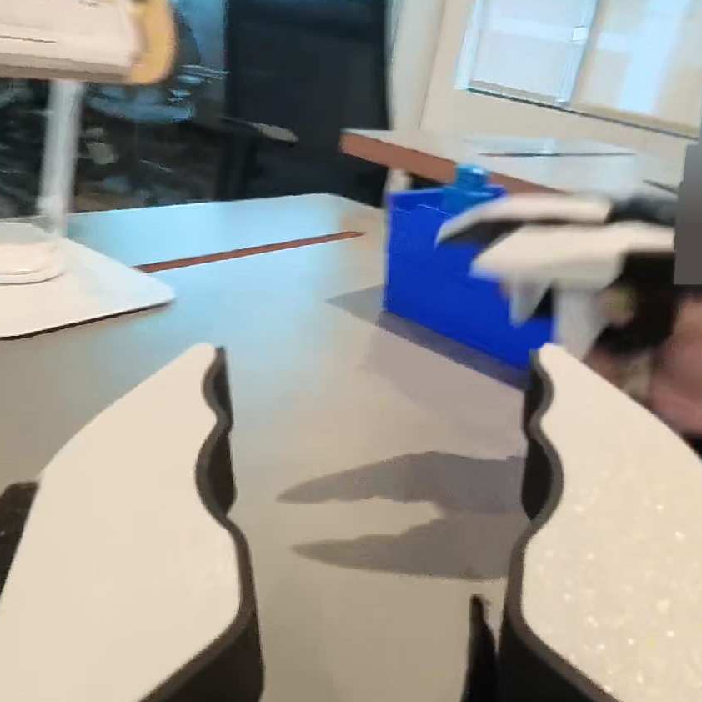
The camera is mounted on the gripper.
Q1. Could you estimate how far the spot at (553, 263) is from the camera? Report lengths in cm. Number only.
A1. 26.1

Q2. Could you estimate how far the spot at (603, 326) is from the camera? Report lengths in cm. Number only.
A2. 28.6

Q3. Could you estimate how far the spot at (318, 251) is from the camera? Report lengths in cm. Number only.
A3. 75.4

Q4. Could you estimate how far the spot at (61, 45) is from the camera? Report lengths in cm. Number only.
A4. 49.7

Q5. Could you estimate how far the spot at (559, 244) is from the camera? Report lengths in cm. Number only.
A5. 26.7

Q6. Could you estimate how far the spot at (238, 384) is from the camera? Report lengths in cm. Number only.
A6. 44.1

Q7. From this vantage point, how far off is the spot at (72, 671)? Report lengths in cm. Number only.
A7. 6.6

